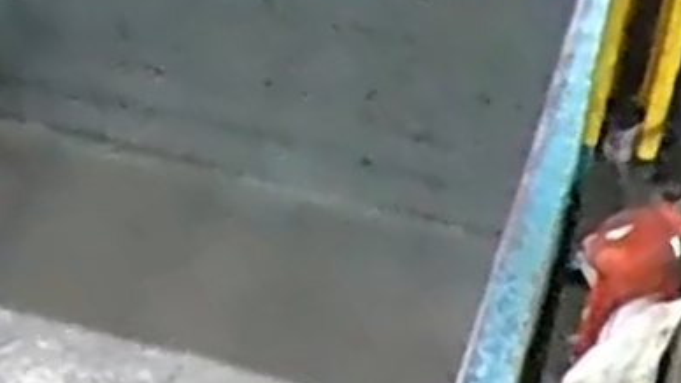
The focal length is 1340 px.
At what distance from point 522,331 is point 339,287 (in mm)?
512

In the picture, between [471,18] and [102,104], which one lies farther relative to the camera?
[102,104]

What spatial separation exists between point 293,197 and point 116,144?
0.214 meters

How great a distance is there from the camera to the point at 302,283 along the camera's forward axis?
138.1 centimetres

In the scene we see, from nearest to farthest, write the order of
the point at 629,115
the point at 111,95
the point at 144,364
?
the point at 629,115 → the point at 144,364 → the point at 111,95

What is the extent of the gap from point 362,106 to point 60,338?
0.393 m

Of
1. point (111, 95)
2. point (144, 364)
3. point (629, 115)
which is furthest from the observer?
point (111, 95)

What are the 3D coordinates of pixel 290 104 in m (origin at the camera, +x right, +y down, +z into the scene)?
(-0.053, -0.092, 1.424)

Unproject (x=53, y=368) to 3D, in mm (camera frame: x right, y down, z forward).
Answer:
(-278, 171, 1299)

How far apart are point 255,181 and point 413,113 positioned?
18.8 cm

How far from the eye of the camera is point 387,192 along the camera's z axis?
147.1 cm

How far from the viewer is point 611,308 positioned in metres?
0.866

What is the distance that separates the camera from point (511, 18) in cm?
129.5

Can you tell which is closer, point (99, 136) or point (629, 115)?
point (629, 115)

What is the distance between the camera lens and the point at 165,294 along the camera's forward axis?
1365 mm

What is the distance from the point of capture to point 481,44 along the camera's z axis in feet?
4.348

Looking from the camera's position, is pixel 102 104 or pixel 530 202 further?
pixel 102 104

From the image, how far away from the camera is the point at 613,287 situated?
0.857 m

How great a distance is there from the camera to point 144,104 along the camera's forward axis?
1456 millimetres

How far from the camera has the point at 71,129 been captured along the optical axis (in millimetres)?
1510

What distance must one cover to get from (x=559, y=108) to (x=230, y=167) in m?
0.538

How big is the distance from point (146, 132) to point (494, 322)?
2.312 feet

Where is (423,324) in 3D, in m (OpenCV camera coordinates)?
(0.086, 0.136, 1.375)
